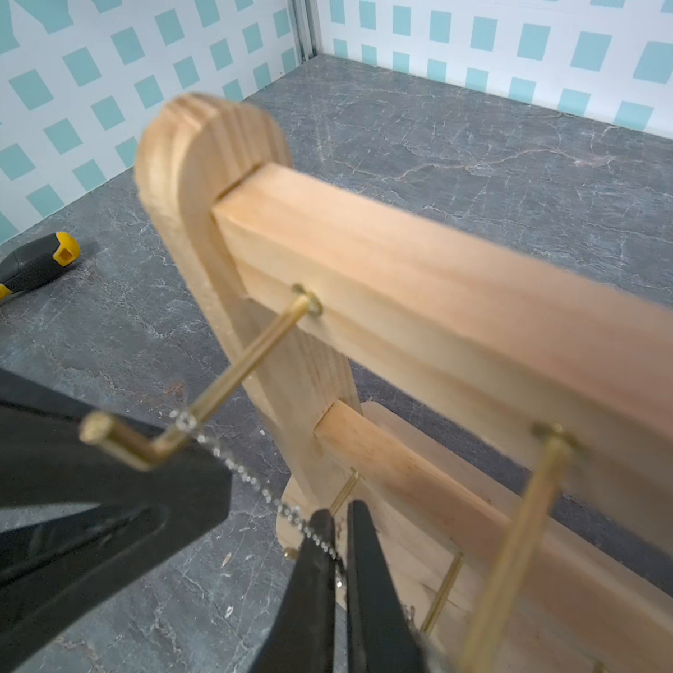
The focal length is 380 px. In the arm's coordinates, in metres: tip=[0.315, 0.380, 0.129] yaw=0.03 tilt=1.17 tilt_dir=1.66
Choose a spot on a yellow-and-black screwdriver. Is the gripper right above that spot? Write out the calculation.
Yellow-and-black screwdriver: at (37, 262)
Spot straight below the gripper: (372, 601)
Error right in the picture ≈ -0.283 m
Error up in the picture ≈ 0.231 m
Picture right, in the arm's axes = (cos(yaw), sin(yaw)) = (cos(0.03), sin(0.03)) = (1.000, 0.030)
Picture up, in the arm's axes = (-sin(yaw), cos(yaw)) = (-0.030, 1.000)
Move = error right · picture right + error up · picture up = -0.283 · (1.000, 0.030) + 0.231 · (-0.030, 1.000) = (-0.290, 0.223) m
New position = tip + move = (0.315, 0.380) + (-0.290, 0.223) = (0.025, 0.603) m
Length of the move = √((-0.290)² + 0.223²) = 0.366 m
Lined up (within 0.02 m)? 0.366 ≥ 0.02, so no
